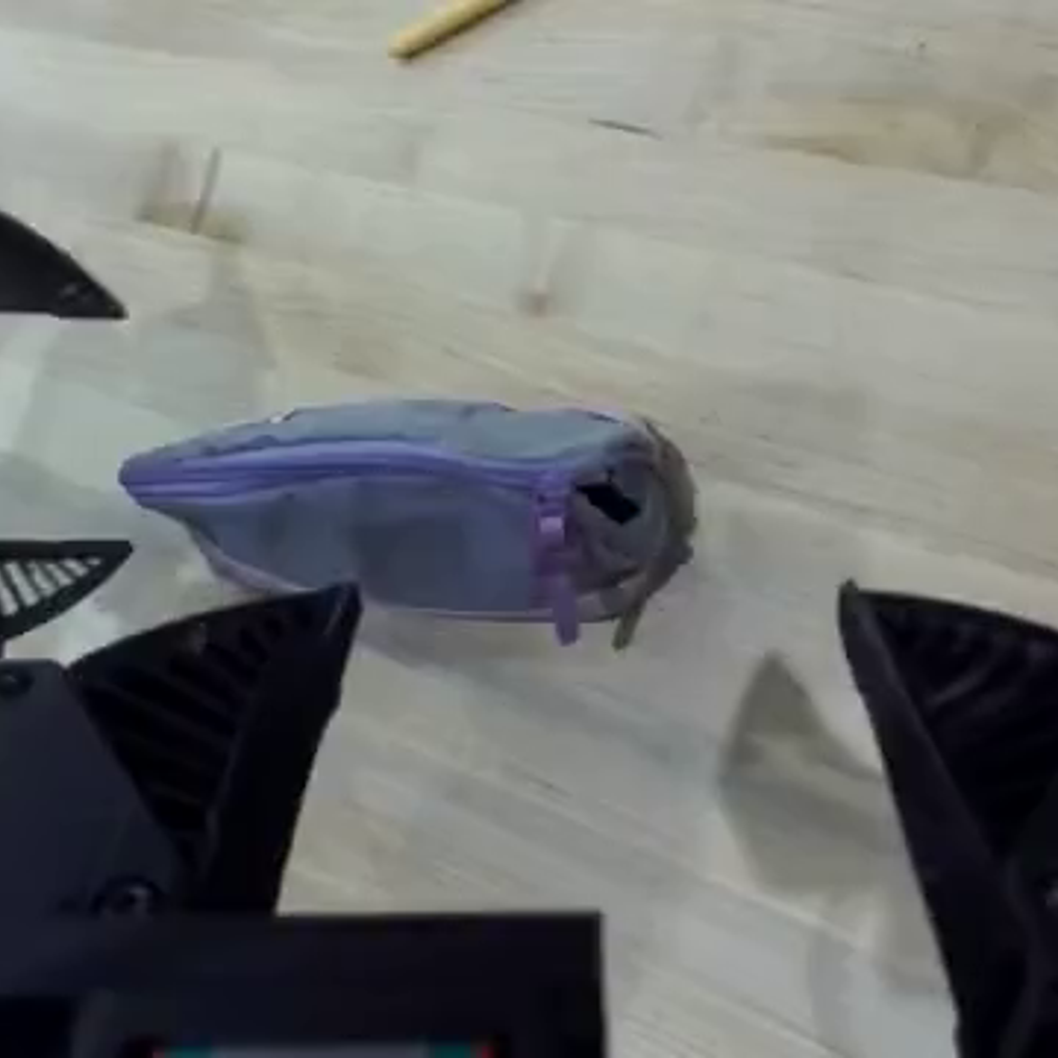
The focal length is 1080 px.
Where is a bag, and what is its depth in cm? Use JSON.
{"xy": [495, 512], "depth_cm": 37.9}
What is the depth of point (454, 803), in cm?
44.7
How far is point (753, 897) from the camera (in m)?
0.397
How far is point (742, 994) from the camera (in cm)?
39.4
